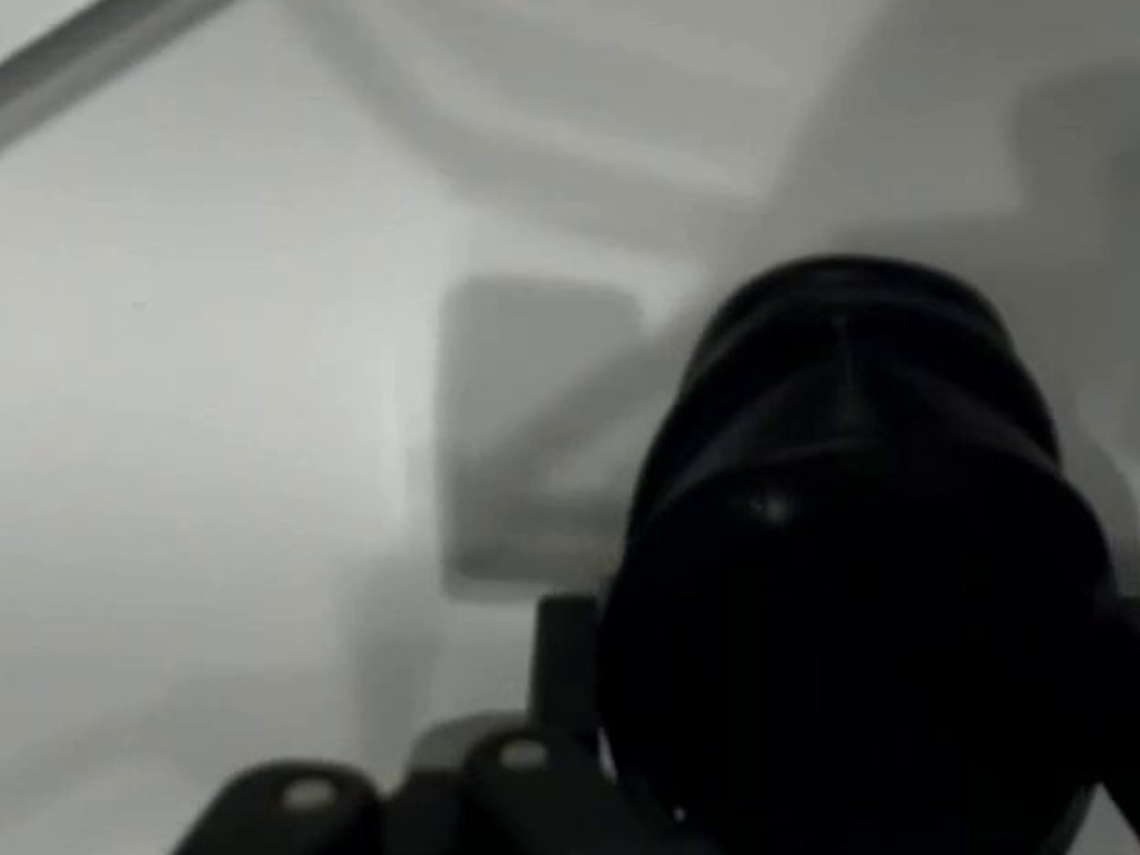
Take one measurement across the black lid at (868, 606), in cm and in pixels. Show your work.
Actual size ~ 5.0 cm
Edges: (617, 571), (1093, 639)
Apparent size = sqrt((1093 - 617)**2 + (639 - 571)**2) = 481 px
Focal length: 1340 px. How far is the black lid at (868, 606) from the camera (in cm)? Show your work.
Distance = focal length * actual size / apparent size = 1340 * 5.0 / 481 = 13.9 cm
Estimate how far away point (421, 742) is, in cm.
18.5
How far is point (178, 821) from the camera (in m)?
0.19
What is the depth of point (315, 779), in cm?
11.7
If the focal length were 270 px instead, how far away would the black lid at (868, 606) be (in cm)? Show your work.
Distance = focal length * actual size / apparent size = 270 * 5.0 / 481 = 2.8 cm
